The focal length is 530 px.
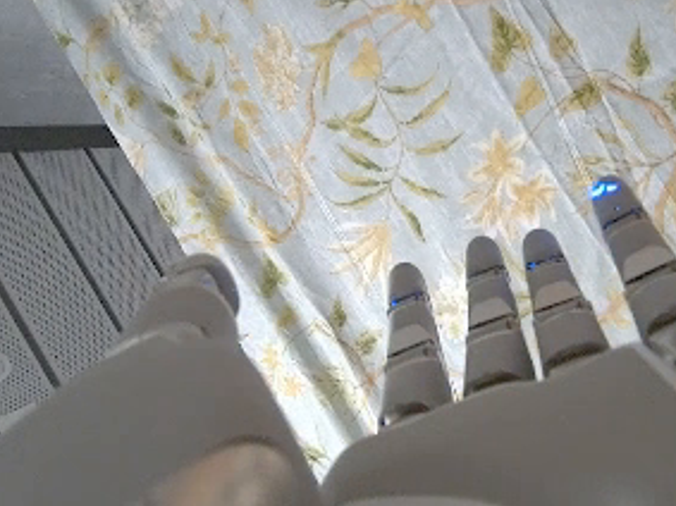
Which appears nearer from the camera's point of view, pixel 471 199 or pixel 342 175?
pixel 471 199

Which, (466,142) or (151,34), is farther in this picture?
(151,34)

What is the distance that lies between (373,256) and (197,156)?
299 mm

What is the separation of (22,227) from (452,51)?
1.382 m

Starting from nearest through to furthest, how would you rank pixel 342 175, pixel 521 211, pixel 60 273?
pixel 521 211 → pixel 342 175 → pixel 60 273

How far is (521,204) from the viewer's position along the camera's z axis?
1.747 feet

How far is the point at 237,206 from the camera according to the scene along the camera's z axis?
2.491 feet

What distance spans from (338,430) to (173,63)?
20.12 inches

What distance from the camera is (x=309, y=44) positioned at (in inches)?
25.60

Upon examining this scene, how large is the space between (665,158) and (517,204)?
147mm

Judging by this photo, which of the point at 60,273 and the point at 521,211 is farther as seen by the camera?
the point at 60,273

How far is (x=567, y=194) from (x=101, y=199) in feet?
5.161

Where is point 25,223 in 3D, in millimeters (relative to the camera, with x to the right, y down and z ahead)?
(-800, -69, 1580)

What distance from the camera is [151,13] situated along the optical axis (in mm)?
788

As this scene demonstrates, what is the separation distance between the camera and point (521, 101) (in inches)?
20.29

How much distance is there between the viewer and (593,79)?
47.4 centimetres

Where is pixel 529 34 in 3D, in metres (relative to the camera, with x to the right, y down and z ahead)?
(0.190, -0.197, 0.501)

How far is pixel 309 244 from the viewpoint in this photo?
0.702 metres

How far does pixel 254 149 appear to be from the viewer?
2.386 ft

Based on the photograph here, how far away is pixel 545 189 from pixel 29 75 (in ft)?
4.927

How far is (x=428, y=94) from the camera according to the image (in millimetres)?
573

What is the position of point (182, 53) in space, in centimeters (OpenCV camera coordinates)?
(-19.8, -24.4, 76.8)

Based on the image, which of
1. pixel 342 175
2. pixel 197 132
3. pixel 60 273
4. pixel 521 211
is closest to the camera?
pixel 521 211
